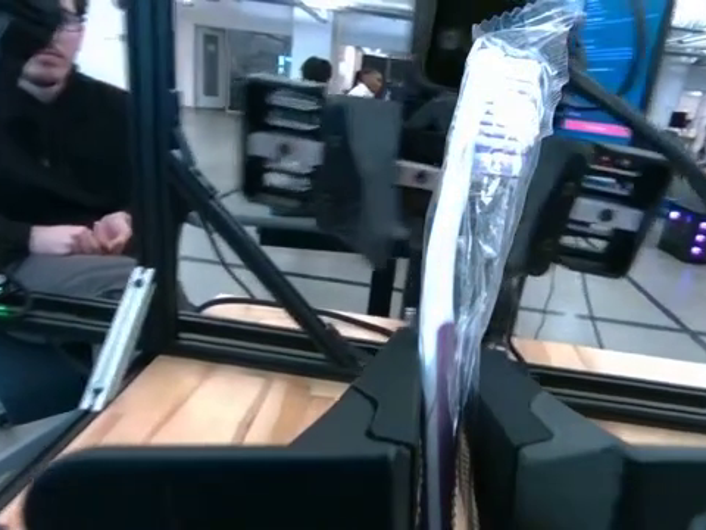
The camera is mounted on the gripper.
If you measured straight from pixel (450, 427) to pixel (349, 470) with a ruler, what would you get, in millimetres? No need to be exact.
Answer: Around 51 millimetres.
Estimate depth: pixel (644, 368). Report lengths in millimetres. No need to be exact.
Answer: Around 642 millimetres.
How much extra depth does pixel (536, 298) have over pixel (349, 470), in millimetres? No need to be exact.
Answer: Around 3119 millimetres.
depth of pixel (605, 364)
Report lengths in millimetres. No need to be exact.
Answer: Around 646 millimetres.
Give an estimate of the distance between pixel (305, 495) and pixel (605, 364). Report lengths in millimetres. No need to be exact.
Answer: Around 719 millimetres.
